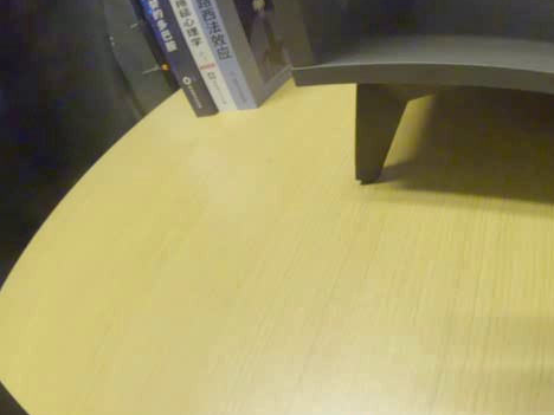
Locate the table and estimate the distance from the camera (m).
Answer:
[227,293], 0.269 m

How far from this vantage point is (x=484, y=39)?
0.208m

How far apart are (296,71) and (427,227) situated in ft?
0.476

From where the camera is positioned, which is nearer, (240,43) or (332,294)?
(332,294)

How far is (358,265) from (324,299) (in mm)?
34

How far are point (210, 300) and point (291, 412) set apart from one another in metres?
0.109

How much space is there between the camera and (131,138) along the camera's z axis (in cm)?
58.3

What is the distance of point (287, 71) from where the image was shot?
52.8cm

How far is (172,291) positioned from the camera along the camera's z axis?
292mm

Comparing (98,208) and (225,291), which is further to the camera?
(98,208)

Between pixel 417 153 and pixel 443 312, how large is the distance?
16.1 centimetres

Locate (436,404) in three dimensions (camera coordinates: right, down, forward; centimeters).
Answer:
(7.7, 11.7, 16.3)

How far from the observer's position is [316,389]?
7.71 inches

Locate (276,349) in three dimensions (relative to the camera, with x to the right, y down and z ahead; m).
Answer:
(-0.004, 0.097, 0.224)

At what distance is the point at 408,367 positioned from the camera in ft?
0.604

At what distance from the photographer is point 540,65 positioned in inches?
6.42

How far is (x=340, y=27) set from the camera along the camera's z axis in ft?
0.735
